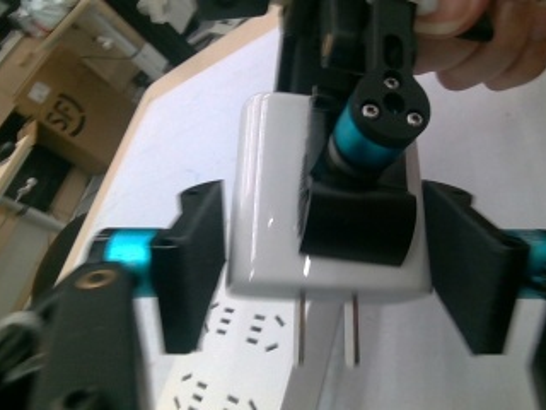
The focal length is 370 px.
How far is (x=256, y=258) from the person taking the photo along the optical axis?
0.279ft

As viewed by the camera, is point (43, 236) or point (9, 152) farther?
point (43, 236)

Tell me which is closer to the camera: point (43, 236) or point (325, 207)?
point (325, 207)

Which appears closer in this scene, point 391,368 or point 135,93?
point 391,368

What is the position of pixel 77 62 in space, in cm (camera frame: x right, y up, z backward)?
(-124.5, 91.0, -240.4)

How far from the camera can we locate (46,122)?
2219 millimetres

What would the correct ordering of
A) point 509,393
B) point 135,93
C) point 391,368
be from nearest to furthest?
point 509,393 < point 391,368 < point 135,93

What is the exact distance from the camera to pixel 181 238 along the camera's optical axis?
0.08 meters

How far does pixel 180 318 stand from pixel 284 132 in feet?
0.18

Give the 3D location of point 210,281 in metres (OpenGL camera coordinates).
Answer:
(-0.014, -0.017, -0.085)

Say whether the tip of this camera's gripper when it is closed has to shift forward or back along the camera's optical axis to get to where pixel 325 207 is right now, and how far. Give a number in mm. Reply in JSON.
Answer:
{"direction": "back", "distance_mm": 33}

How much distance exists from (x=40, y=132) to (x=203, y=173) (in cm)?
236.7

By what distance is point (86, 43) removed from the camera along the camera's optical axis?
2468 millimetres

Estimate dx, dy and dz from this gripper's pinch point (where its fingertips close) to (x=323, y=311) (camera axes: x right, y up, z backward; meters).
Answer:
(0.012, -0.049, -0.083)

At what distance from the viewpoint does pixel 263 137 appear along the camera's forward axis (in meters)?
0.10

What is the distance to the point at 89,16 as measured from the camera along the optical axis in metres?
2.08

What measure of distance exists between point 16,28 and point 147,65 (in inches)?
30.35

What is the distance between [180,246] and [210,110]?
39.9 centimetres

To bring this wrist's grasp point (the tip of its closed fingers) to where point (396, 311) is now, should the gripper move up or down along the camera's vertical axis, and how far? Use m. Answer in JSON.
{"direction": "down", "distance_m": 0.048}

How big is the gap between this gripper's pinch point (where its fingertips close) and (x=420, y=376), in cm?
10.4

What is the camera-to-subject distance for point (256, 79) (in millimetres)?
415

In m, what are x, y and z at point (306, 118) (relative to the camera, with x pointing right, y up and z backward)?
(0.009, 0.024, -0.103)

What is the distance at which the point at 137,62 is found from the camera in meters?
2.12

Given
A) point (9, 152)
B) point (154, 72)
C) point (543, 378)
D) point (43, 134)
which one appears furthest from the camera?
point (43, 134)

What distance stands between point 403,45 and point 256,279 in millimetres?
67

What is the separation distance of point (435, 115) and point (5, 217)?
7.060 ft

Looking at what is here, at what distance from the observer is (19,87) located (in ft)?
7.01
